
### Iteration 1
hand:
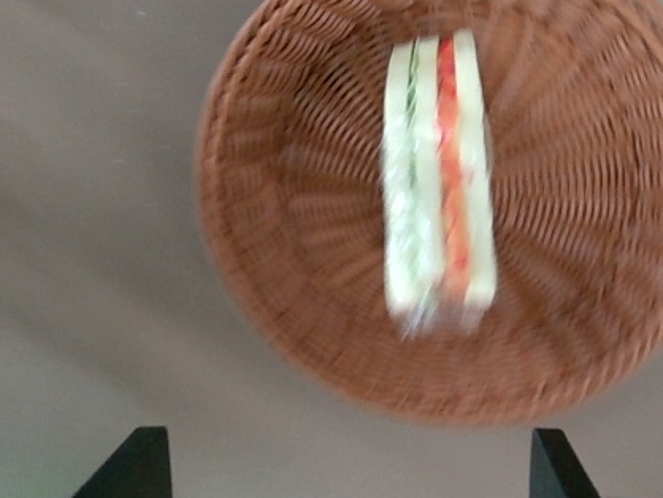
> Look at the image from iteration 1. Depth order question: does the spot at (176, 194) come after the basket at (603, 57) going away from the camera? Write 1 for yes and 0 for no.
1

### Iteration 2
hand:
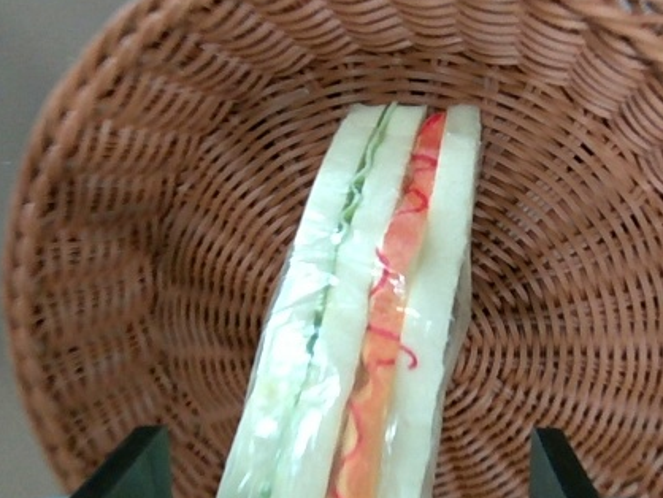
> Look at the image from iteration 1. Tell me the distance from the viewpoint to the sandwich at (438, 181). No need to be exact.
It's 28 centimetres away.
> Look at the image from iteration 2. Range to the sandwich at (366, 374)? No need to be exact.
Depth: 15 centimetres.
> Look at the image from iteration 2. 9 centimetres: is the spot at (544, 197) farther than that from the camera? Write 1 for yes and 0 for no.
1
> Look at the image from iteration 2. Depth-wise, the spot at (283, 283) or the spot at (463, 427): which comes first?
The spot at (283, 283), I think.
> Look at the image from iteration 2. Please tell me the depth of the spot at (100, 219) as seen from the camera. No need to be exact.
Around 25 centimetres.
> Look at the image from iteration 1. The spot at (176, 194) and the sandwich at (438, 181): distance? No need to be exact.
Around 22 centimetres, point to point.
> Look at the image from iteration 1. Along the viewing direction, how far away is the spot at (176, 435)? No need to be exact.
The camera is 52 centimetres from the spot at (176, 435).
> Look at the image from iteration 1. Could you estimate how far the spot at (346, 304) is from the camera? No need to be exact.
Approximately 42 centimetres.
